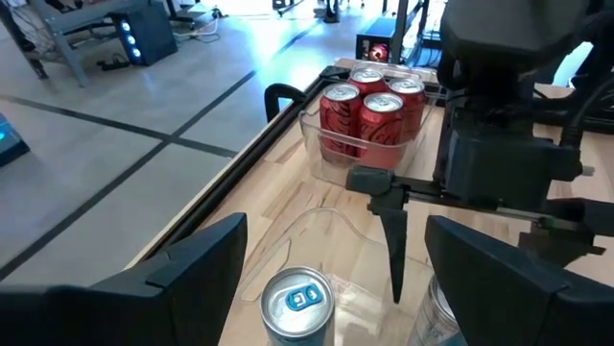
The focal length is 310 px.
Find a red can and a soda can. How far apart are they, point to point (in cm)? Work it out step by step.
Red can: at (406, 86), depth ≈ 47.5 cm
Soda can: at (297, 299), depth ≈ 21.9 cm
Offset in the image plane ≈ 27.2 cm
Depth offset = 47.5 − 21.9 = 25.6 cm
Distance = √(offset in the image plane² + depth offset²) = √(27.2² + 25.6²) = 37.4 cm
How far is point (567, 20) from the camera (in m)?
0.141
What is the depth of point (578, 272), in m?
0.369
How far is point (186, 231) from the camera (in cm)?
43.3
